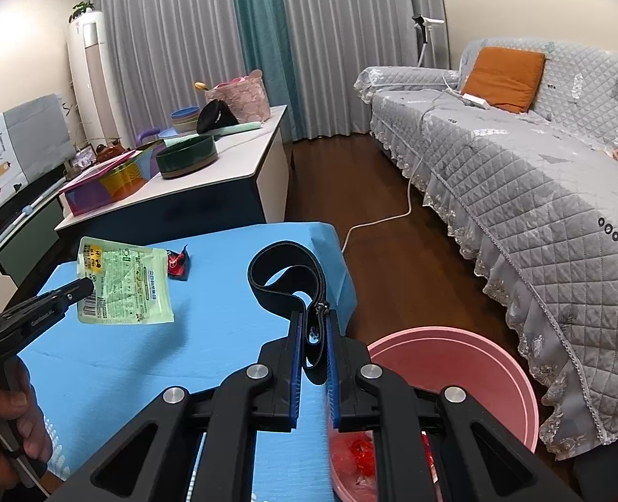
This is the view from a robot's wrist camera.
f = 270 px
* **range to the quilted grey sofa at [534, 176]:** 367 mm.
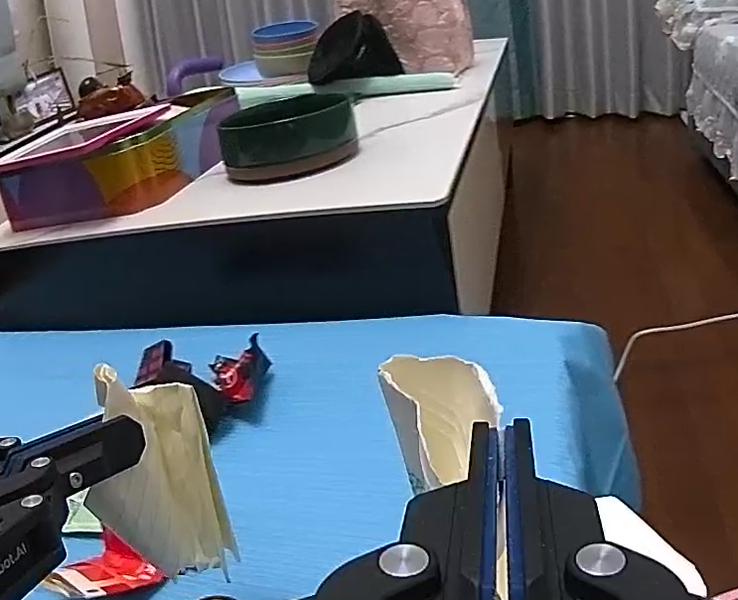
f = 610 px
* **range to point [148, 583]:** 304 mm.
